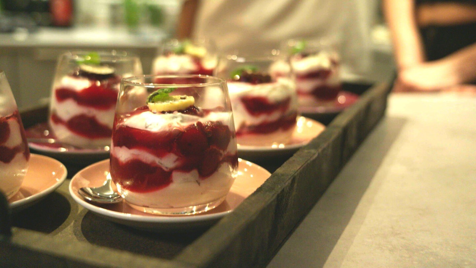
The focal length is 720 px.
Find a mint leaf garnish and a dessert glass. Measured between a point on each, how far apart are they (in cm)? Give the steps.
Mint leaf garnish: at (161, 95), depth ≈ 50.5 cm
Dessert glass: at (173, 145), depth ≈ 49.3 cm
Gap across the image ≈ 3.6 cm
Depth gap = 50.5 - 49.3 = 1.2 cm
Total distance = √(gap across the image² + depth gap²) = √(3.6² + 1.2²) = 3.8 cm
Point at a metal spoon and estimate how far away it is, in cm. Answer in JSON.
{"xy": [101, 193], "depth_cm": 53.1}
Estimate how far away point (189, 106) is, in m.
0.513
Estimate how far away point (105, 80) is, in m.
0.671
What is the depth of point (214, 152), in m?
0.507
